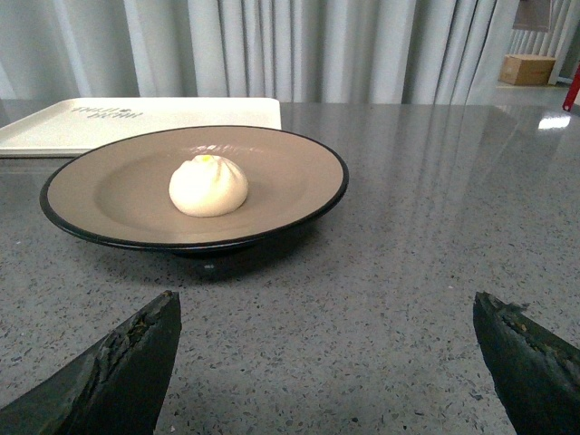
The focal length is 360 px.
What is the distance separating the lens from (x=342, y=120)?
0.598m

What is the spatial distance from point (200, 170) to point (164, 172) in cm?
9.3

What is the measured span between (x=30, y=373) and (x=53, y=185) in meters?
0.131

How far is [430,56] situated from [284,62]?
27.2 cm

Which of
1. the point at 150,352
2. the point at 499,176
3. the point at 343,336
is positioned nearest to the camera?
the point at 150,352

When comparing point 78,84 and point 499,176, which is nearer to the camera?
point 499,176

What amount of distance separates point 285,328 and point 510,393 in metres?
0.134

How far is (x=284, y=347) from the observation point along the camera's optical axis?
194 millimetres

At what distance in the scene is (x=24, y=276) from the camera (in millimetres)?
242

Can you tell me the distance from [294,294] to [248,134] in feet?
0.638

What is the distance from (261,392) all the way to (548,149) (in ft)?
1.675

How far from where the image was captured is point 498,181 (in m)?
0.390

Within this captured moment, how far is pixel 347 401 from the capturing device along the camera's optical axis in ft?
0.551

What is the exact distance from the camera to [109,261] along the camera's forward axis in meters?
0.258

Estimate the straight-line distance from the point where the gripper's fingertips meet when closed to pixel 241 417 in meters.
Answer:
0.094

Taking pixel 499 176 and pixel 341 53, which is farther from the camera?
pixel 341 53

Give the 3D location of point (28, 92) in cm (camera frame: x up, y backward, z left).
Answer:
(25.7, -71.2, 52.2)

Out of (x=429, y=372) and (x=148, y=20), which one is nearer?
(x=429, y=372)

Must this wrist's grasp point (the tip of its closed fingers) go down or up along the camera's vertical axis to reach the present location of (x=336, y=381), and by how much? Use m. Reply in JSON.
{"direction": "down", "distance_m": 0.056}

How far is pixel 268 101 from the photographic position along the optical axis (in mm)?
651

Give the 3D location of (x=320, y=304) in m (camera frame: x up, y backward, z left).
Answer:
(-0.051, -0.224, -0.018)

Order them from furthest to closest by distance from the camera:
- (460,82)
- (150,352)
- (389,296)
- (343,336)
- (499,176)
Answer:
1. (460,82)
2. (499,176)
3. (389,296)
4. (343,336)
5. (150,352)

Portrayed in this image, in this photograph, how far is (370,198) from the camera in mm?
351

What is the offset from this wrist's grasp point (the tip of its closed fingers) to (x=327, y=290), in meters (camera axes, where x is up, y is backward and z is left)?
(-0.022, -0.134, -0.016)

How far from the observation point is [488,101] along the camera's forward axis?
0.711 m

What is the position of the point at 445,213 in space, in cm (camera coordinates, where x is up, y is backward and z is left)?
(0.8, -32.8, -14.1)

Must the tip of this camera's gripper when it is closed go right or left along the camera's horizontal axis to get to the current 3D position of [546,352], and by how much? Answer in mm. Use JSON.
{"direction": "right", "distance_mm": 45}
